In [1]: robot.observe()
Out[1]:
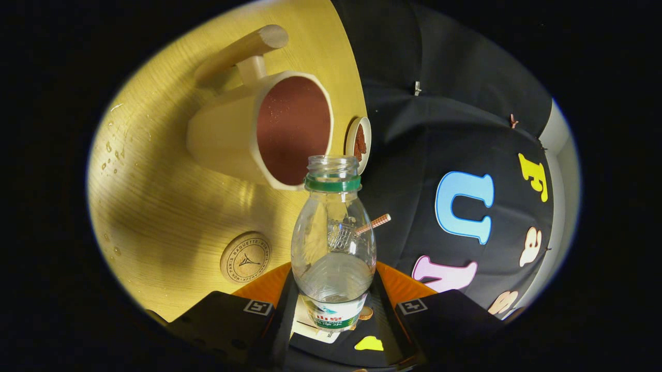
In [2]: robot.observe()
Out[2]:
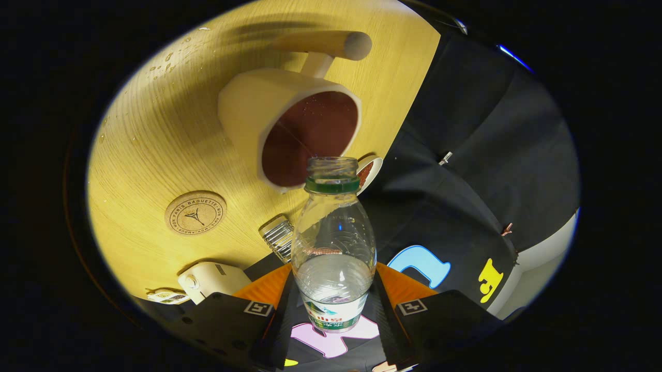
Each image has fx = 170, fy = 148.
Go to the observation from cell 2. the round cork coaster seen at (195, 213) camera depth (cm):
16
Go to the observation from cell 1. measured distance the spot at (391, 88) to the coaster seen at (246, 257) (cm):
112
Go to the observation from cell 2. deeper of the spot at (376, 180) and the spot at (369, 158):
spot at (376, 180)
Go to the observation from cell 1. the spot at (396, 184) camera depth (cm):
65
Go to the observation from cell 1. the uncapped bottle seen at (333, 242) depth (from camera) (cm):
10
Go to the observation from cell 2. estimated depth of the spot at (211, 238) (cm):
22
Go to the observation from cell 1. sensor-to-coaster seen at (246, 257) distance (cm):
18
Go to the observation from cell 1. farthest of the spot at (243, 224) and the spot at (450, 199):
spot at (450, 199)
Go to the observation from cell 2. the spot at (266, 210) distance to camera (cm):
31
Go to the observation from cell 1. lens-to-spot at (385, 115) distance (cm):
83
